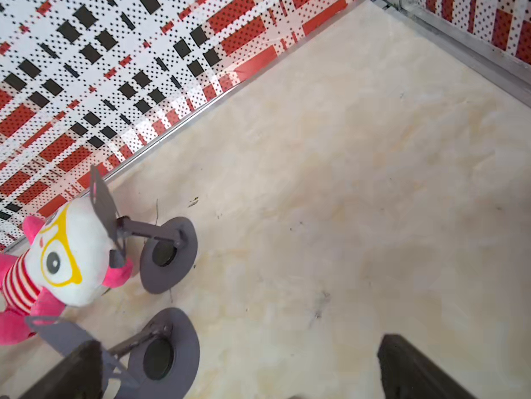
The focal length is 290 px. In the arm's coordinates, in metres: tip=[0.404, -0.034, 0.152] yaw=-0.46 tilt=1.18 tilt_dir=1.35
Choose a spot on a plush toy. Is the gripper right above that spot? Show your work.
Plush toy: pixel (58, 275)
Going straight down, the gripper lands at: (339, 394)
Error right in the image ≈ -0.256 m
Error up in the image ≈ 0.104 m
Image right, in the arm's axes = (cos(yaw), sin(yaw)) = (cos(-0.46), sin(-0.46)) = (0.896, -0.444)
Image up, in the arm's axes = (-sin(yaw), cos(yaw)) = (0.444, 0.896)
Move = error right × image right + error up × image up = -0.256 × (0.896, -0.444) + 0.104 × (0.444, 0.896) = (-0.183, 0.207) m
Goal = tip + move = (0.404, -0.034) + (-0.183, 0.207) = (0.221, 0.173) m
Distance to move = √((-0.183)² + 0.207²) = 0.276 m
Lined up (within 0.02 m)? 0.276 ≥ 0.02, so no
